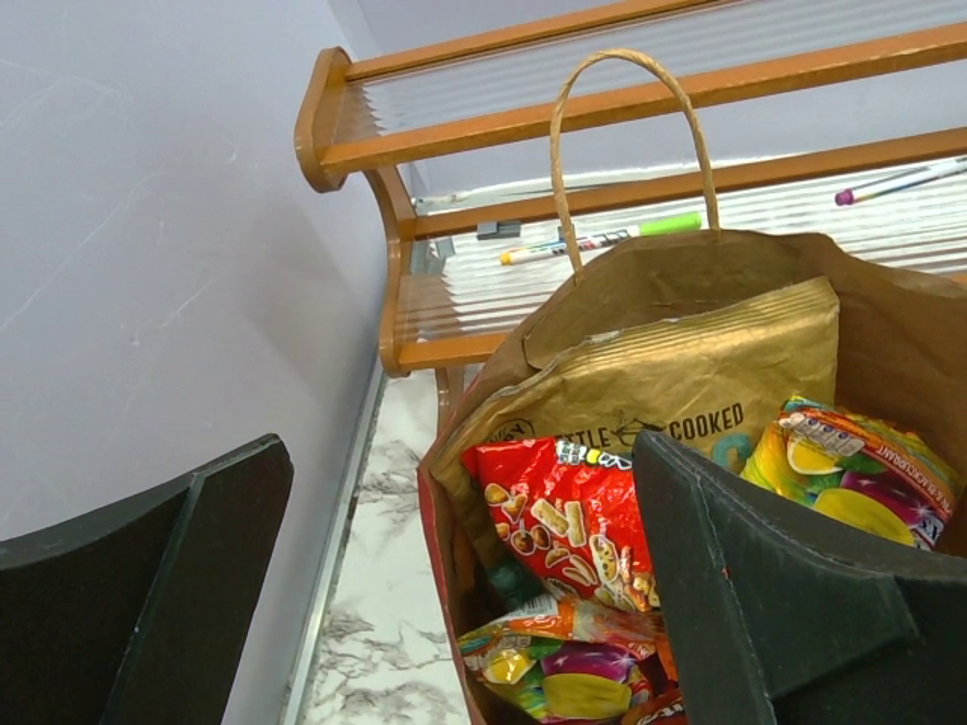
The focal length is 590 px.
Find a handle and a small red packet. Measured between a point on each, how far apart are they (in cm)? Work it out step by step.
Handle: at (639, 59), depth ~ 24.0 cm
Small red packet: at (562, 502), depth ~ 27.0 cm
Gap across the image ~ 18.9 cm
Depth gap = 27.0 - 24.0 = 3.0 cm
Distance = sqrt(gap across the image**2 + depth gap**2) = sqrt(18.9**2 + 3.0**2) = 19.1 cm
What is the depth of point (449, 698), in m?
0.43
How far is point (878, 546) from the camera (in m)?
0.08
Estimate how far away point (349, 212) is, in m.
0.58
